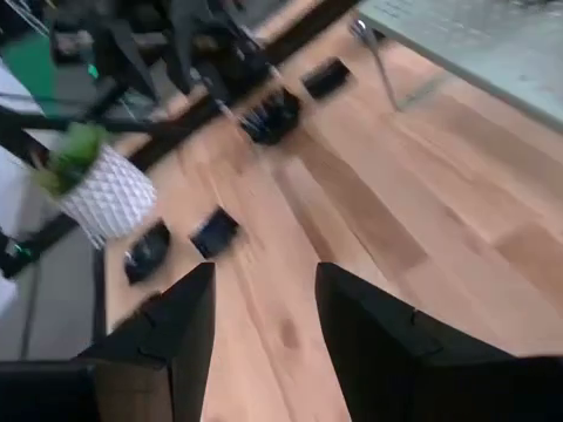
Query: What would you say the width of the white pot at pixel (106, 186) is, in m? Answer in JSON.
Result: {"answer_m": 0.119}
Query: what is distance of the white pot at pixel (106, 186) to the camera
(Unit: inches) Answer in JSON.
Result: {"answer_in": 23.1}
